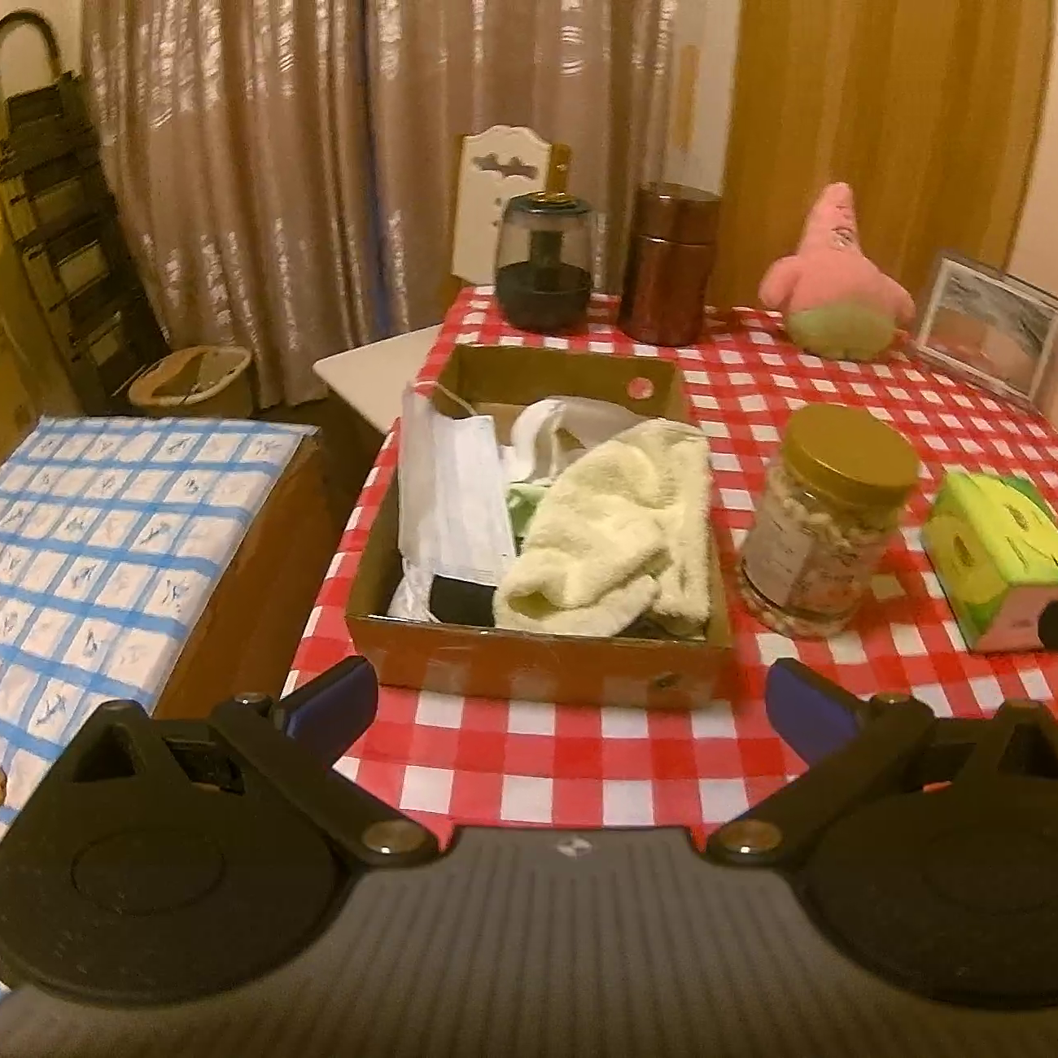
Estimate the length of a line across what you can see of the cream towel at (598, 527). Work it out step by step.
True size ≈ 11.6 cm
Edge pixels: (529, 527), (708, 528)
Size in the image = √((708 − 529)² + (528 − 527)²) = 179 px
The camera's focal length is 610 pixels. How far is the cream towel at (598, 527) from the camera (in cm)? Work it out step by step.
Distance from the camera = focal length × true size ÷ size in the image = 610 × 11.6 ÷ 179 = 39.5 cm
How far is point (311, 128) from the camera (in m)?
1.332
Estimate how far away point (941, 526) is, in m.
0.434
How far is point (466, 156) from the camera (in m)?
1.250
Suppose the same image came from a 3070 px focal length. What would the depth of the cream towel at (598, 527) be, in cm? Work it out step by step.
Distance from the camera = focal length × true size ÷ size in the image = 3070 × 11.6 ÷ 179 = 198.9 cm
